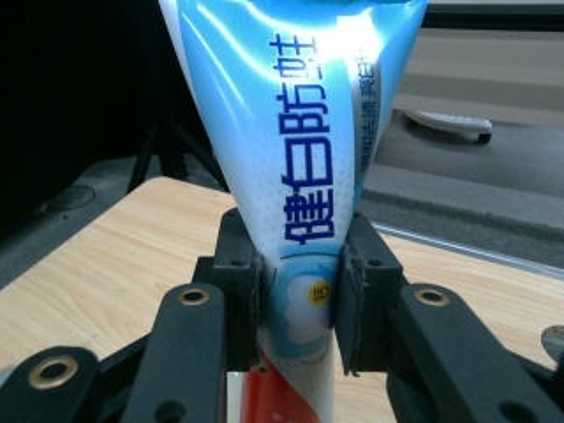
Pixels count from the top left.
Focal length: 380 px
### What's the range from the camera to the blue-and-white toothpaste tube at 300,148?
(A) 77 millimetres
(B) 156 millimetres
A

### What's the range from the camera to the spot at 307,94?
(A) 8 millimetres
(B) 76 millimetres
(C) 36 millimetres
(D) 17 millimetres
B

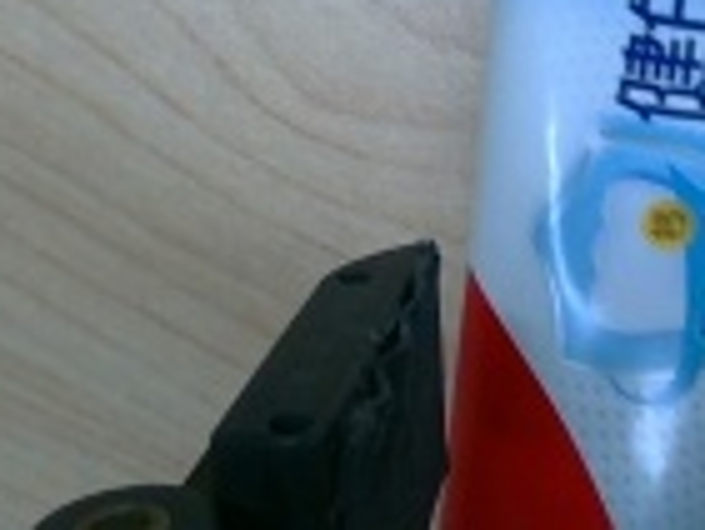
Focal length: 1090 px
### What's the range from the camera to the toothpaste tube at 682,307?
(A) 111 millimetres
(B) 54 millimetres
A

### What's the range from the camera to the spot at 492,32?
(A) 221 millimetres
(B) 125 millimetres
B

